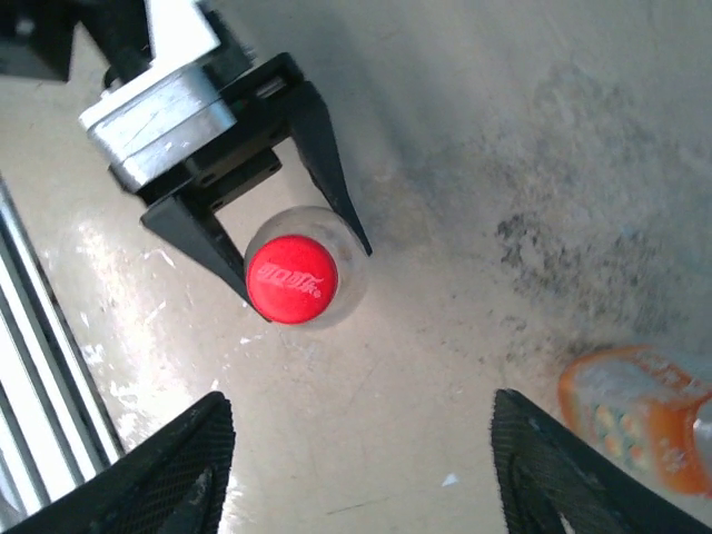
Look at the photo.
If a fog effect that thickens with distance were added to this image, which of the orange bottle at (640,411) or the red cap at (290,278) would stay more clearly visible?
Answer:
the red cap
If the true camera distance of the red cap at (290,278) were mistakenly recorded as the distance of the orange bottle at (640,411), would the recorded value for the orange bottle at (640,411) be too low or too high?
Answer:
too low
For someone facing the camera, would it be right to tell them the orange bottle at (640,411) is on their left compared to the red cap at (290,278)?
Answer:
yes
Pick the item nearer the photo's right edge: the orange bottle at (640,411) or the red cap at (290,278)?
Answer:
the orange bottle
